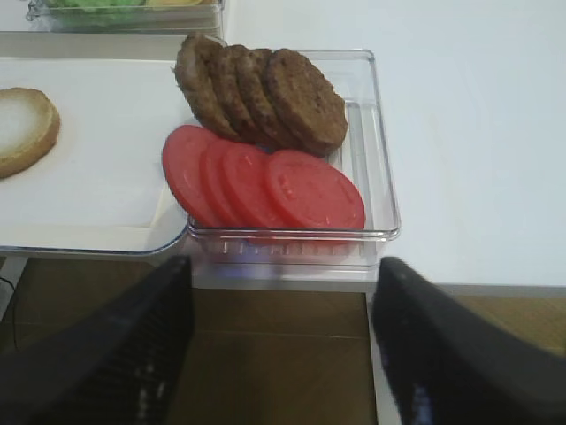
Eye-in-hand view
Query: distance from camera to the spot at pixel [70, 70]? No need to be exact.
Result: 17 in.
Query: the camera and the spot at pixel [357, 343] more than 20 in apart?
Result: Yes.
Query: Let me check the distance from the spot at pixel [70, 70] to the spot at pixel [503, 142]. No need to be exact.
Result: 17 in.
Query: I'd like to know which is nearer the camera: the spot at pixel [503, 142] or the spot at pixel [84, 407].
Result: The spot at pixel [84, 407].
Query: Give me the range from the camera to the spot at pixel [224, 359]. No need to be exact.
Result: 43 in.
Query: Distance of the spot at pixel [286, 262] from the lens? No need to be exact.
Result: 12 in.
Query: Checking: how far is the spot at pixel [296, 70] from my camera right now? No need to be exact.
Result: 14 in.
